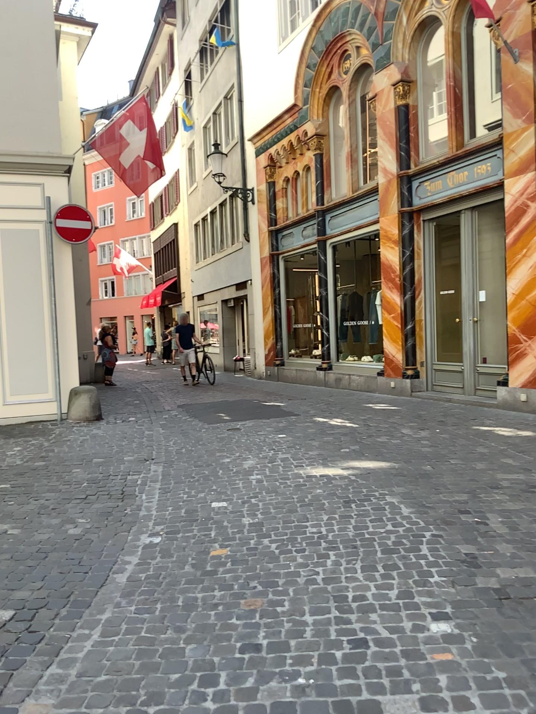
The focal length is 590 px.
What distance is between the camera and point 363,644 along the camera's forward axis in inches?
93.9

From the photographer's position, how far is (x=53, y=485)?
4926 mm

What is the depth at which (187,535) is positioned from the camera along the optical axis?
3719mm

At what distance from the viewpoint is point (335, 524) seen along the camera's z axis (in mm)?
3766

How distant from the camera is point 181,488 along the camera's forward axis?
473 centimetres

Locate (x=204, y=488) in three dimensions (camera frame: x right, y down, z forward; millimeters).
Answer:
(-518, 1056, 4707)

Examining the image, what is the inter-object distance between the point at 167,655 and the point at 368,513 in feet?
6.14

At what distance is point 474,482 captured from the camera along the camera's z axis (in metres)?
4.48

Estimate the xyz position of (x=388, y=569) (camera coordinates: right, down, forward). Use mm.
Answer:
(613, 1105, 3064)

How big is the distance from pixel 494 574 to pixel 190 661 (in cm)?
156

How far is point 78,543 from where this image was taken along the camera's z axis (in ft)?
12.0

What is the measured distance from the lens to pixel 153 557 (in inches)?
134

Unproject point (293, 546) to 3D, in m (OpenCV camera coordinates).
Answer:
(0.14, 1.11, 3.44)

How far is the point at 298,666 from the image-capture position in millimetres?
2248

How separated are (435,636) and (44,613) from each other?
70.5 inches
